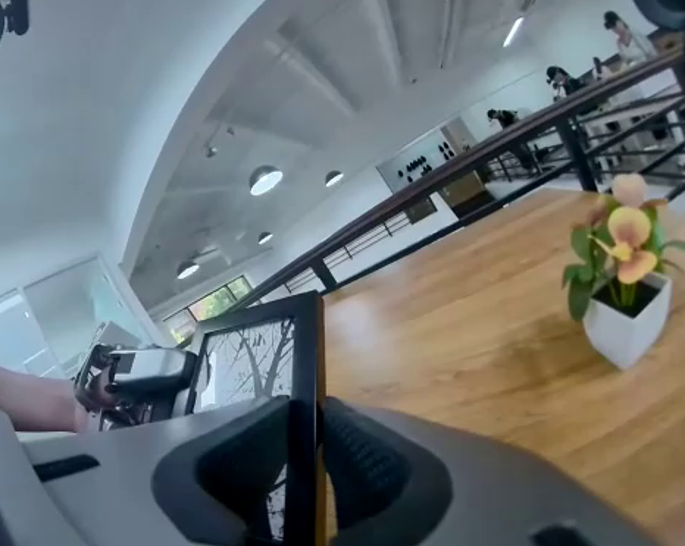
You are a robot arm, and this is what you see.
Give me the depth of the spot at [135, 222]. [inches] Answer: Looks like 56.5 inches.
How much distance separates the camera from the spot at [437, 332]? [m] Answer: Approximately 0.345 meters.
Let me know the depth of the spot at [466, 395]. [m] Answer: Approximately 0.211 meters.
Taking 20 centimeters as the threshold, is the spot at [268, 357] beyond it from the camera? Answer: No
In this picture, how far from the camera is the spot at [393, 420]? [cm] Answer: It's 7.8 centimeters away.
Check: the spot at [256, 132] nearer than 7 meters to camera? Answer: Yes
